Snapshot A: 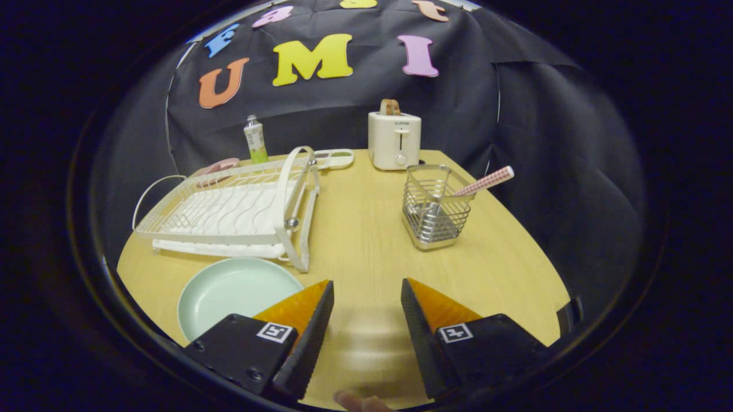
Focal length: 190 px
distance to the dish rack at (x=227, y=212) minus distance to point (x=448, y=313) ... 245 mm
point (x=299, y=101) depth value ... 625 mm
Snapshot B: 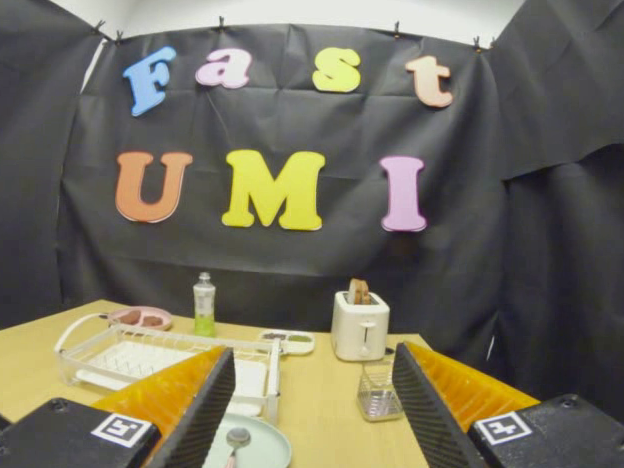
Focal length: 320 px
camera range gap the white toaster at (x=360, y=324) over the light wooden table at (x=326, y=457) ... 402 mm
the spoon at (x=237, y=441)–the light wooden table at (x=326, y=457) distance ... 129 mm
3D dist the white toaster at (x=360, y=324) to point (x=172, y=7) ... 1837 mm
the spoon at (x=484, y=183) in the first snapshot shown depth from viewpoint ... 172 mm
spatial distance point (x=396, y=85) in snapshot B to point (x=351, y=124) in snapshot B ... 287 mm
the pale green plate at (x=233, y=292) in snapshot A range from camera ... 168 mm
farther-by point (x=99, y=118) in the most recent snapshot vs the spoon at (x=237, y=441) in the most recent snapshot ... 698 mm
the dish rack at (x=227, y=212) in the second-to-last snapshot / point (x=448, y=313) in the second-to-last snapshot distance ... 438 mm
